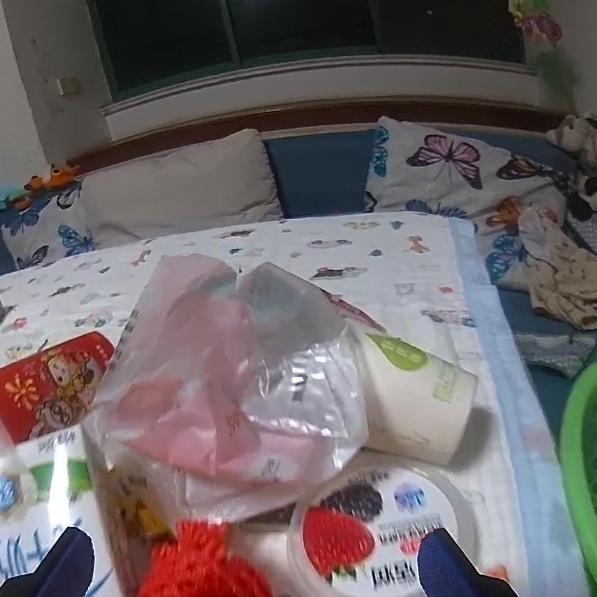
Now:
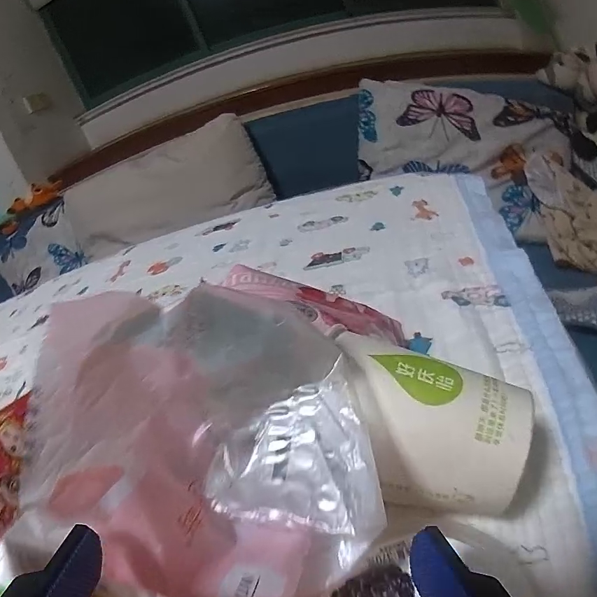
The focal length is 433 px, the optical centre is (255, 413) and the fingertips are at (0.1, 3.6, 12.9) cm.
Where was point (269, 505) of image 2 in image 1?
[289, 416]
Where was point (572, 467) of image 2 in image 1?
[508, 442]
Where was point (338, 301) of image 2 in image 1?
[340, 302]
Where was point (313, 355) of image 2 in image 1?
[329, 324]
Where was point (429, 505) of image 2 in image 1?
[397, 448]
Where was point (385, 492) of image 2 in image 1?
[368, 420]
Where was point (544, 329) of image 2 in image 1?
[499, 346]
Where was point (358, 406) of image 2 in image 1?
[355, 362]
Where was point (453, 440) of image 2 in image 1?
[417, 395]
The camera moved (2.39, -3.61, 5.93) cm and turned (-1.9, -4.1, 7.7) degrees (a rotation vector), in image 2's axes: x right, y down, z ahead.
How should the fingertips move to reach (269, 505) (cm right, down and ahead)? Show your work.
Match in image 1: (289, 416)
Lens distortion: small
With the camera's turn undone = (289, 416) rotated by (1.9, 4.1, -7.7) degrees = (319, 395)
Disparity in y = 395 - 505 = -110 px
Pixels from centre = 395 - 413 = -18 px
Depth = (focal length · move down - pixels from centre · move ahead) / disparity = (433 · (-3.61) - (-18) · 5.93) / (-110) = (-1563.13 - (-106.74)) / (-110) = -1456.39 / (-110) = 13.2 cm
Right of the camera = (x - centre x) · depth / focal length = (269 - 255) · 13.2 / 433 = 0.4 cm
Down from the camera = (y - centre y) · depth / focal length = (505 - 413) · 13.2 / 433 = 2.8 cm
Offset = (right, down, depth) - fingertips = (0.4, 2.8, 13.2) - (0.1, 3.6, 12.9) = (0.3, -0.8, 0.3) cm
Between the fingers? yes
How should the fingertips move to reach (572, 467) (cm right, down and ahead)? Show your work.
Match in image 1: (508, 442)
Lens distortion: too large to triangulate
Depth ≈ 15.7 cm
Right of the camera ≈ 14.5 cm
Down from the camera ≈ 2.5 cm
Offset = (right, down, depth) - fingertips = (14.5, 2.5, 15.7) - (0.1, 3.6, 12.9) = (14.4, -1.1, 2.8) cm
Between the fingers? no
